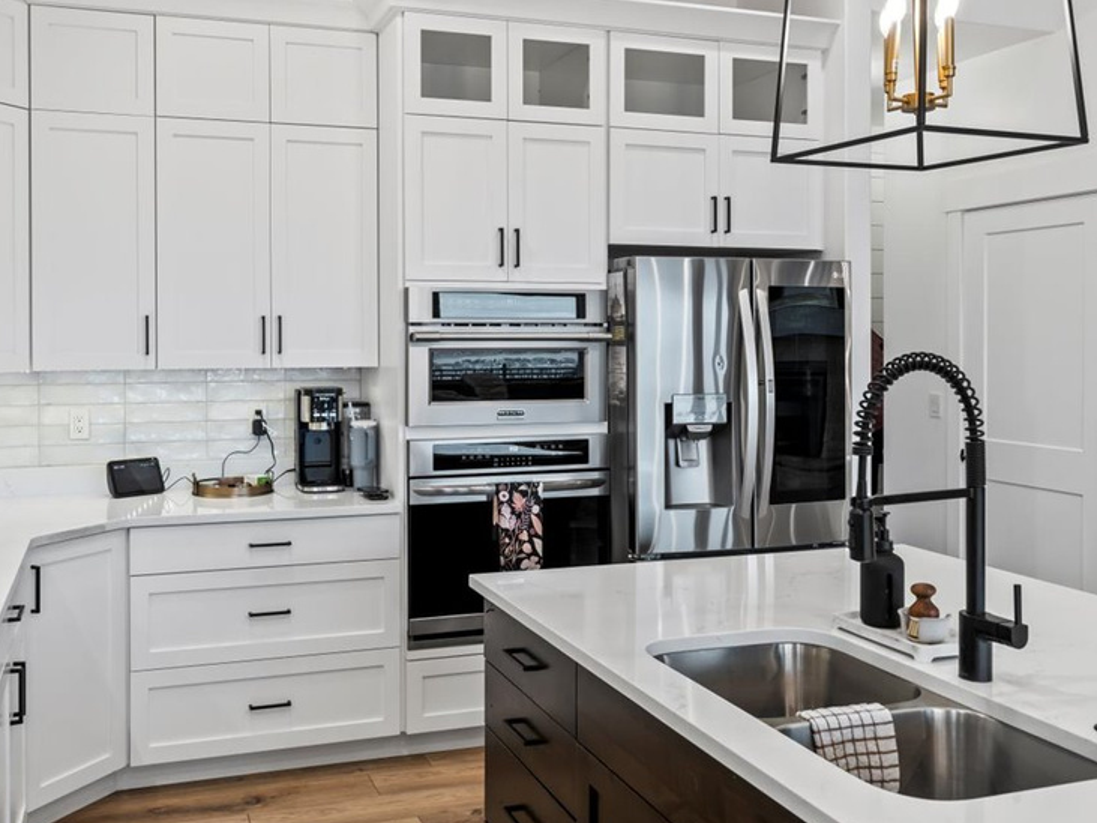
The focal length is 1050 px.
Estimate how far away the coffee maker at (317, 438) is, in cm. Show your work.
Endpoints: (319, 385), (321, 491)
True span ≈ 39.1 cm
Span in the image = √((321 - 319)² + (491 - 385)²) = 106 px
Depth = focal length · true span / span in the image = 1050 · 39.1 / 106 = 387.3 cm
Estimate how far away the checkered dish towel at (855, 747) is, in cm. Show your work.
Endpoints: (797, 716), (893, 716)
True span ≈ 14.0 cm
Span in the image = 893 - 797 = 96 px
Depth = focal length · true span / span in the image = 1050 · 14.0 / 96 = 153.1 cm
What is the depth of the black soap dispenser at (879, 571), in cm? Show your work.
Endpoints: (882, 512), (881, 629)
True span ≈ 20.3 cm
Span in the image = √((882 - 881)² + (629 - 512)²) = 117 px
Depth = focal length · true span / span in the image = 1050 · 20.3 / 117 = 182.2 cm
